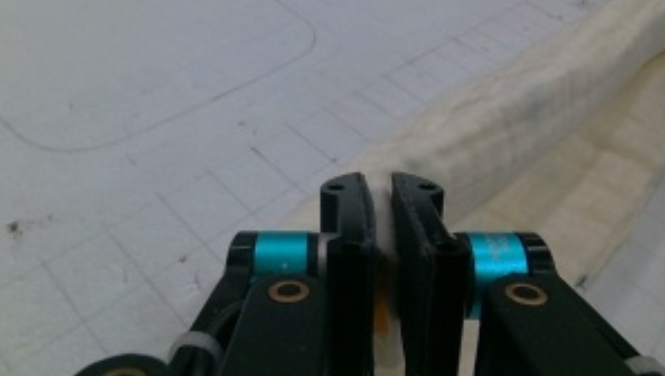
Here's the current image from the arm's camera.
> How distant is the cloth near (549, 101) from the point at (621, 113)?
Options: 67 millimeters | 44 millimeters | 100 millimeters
67 millimeters
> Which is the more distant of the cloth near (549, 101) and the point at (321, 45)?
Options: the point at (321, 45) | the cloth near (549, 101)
the point at (321, 45)
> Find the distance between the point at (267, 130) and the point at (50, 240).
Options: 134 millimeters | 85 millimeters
85 millimeters
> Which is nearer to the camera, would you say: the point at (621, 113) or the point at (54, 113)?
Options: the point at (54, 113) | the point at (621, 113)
the point at (54, 113)
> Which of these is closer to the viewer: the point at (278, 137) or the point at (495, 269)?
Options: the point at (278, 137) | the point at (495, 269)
the point at (495, 269)
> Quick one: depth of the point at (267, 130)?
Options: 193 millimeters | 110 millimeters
193 millimeters
